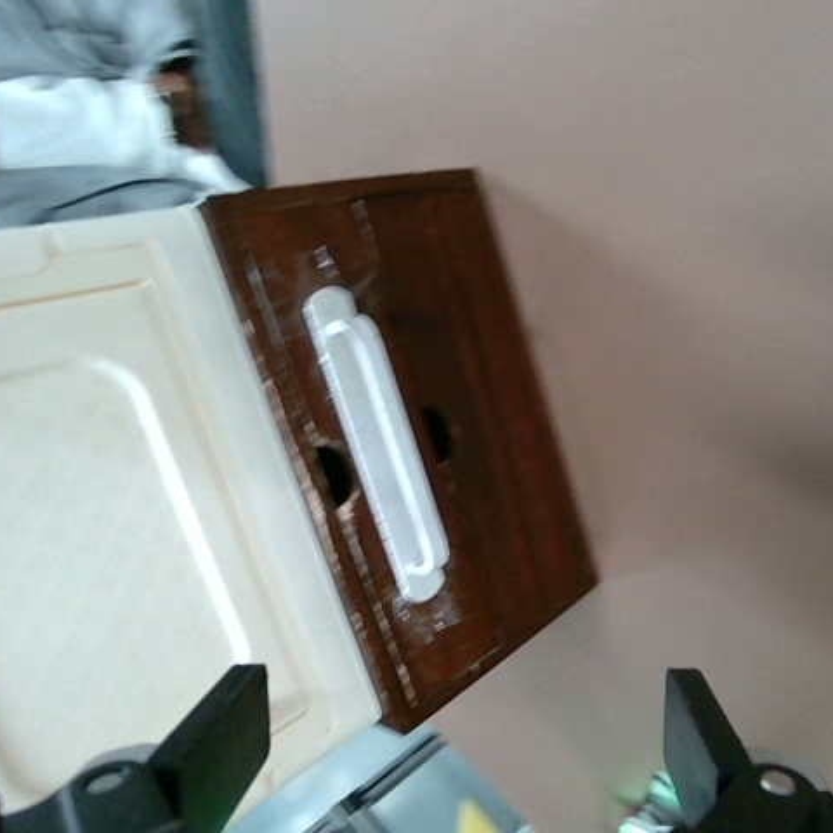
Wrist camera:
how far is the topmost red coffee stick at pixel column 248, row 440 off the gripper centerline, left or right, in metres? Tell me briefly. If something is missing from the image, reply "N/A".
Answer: N/A
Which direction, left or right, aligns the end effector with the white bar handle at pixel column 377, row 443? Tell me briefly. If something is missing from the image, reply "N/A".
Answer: Left, no doubt.
